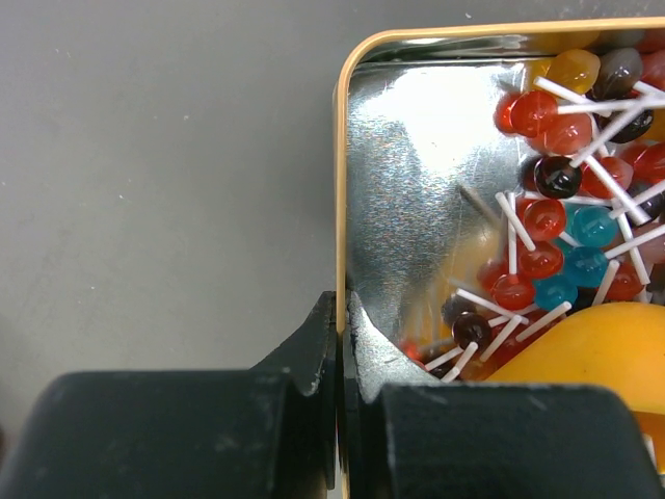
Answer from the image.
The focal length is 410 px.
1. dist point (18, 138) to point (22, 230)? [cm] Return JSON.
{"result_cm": 5.0}
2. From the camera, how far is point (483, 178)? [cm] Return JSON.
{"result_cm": 14.8}
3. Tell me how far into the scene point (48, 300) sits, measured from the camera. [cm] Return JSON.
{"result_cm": 23.1}
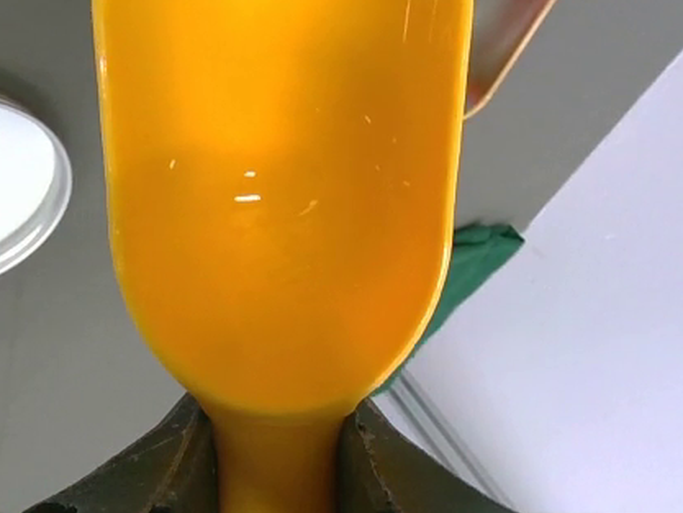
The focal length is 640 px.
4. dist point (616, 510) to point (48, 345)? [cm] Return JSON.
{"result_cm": 60.4}
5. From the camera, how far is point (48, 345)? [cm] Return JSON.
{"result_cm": 30.6}
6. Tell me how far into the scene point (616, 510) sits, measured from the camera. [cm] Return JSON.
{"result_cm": 66.8}
